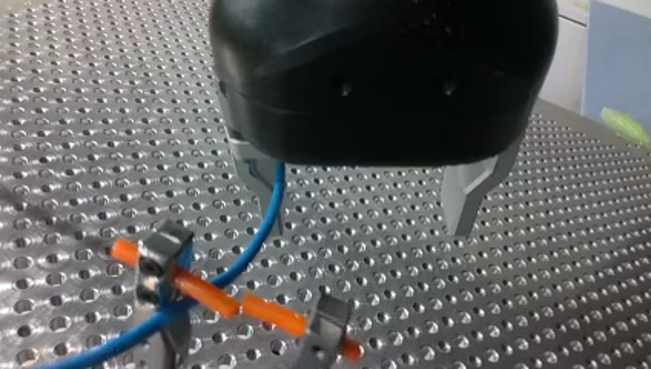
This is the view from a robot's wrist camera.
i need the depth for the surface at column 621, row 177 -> about 0.542 m
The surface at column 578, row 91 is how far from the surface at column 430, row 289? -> about 0.878 m
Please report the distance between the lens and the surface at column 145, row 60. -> about 0.433 m
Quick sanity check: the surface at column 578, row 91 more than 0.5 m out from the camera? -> yes
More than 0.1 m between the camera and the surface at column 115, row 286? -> yes
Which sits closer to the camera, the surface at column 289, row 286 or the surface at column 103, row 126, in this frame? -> the surface at column 289, row 286
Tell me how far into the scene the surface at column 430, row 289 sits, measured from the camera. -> about 0.317 m
